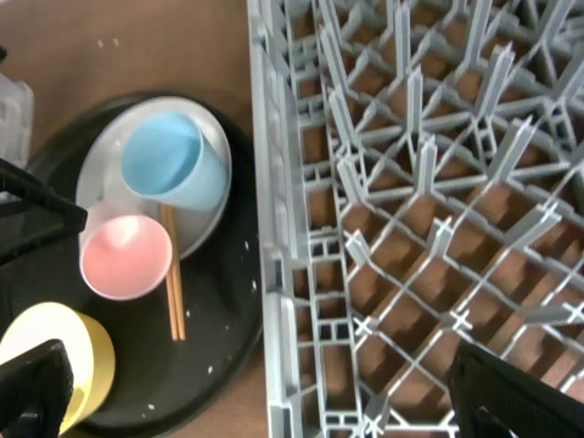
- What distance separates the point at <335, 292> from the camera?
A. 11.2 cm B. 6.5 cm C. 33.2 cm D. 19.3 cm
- C. 33.2 cm
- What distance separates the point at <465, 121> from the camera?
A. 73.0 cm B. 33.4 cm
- B. 33.4 cm
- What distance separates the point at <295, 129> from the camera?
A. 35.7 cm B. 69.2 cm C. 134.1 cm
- A. 35.7 cm
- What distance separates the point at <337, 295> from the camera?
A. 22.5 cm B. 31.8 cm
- B. 31.8 cm
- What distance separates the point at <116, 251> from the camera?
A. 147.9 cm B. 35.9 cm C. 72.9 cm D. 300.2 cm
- B. 35.9 cm
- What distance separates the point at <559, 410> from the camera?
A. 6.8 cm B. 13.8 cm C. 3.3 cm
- A. 6.8 cm
